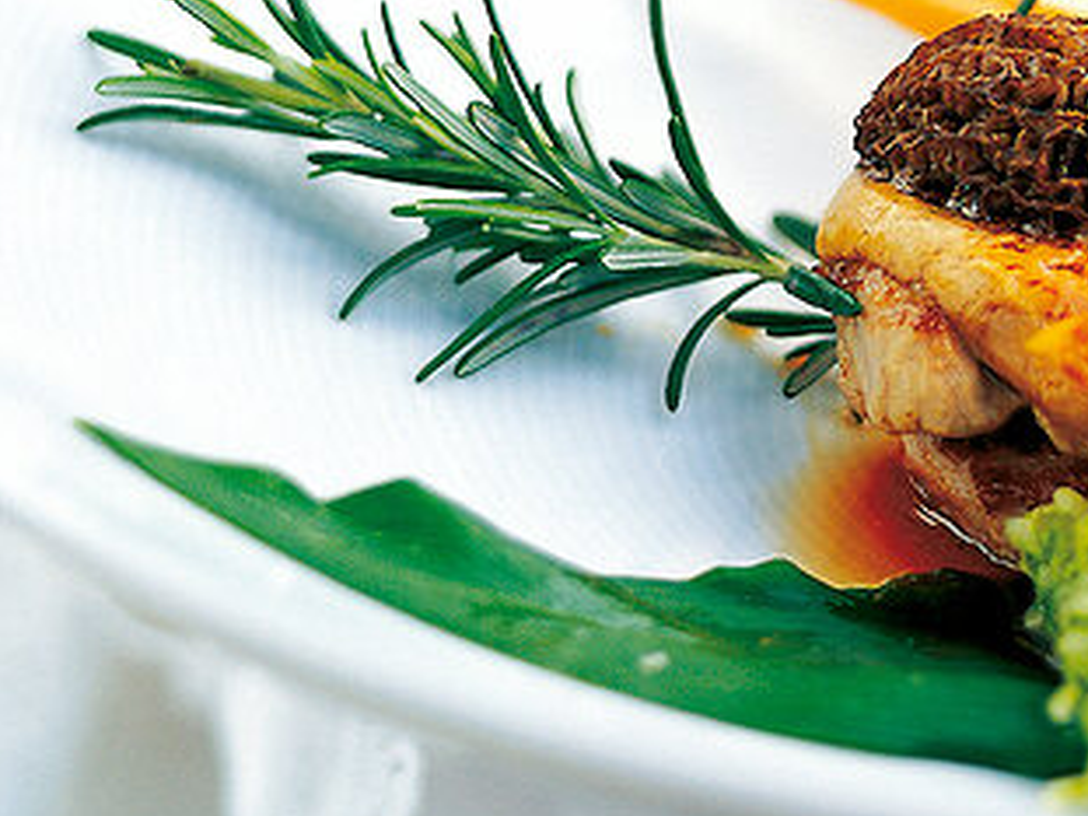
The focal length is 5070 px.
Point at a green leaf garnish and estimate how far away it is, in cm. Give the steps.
Pixel: (669, 621)
Edges: (92, 439), (1079, 737)
Apparent span = √((1079 - 92)² + (737 - 439)²) = 1031 px
Real span ≈ 7.7 cm
Depth = focal length × real span / apparent span = 5070 × 7.7 / 1031 = 37.9 cm
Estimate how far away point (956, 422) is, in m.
0.408
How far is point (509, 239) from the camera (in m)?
0.422
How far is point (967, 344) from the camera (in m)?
0.408
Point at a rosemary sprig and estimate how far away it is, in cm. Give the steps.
Pixel: (481, 169)
Edges: (96, 29), (837, 330)
Apparent span = √((837 - 96)² + (330 - 29)²) = 800 px
Real span ≈ 6.7 cm
Depth = focal length × real span / apparent span = 5070 × 6.7 / 800 = 42.5 cm
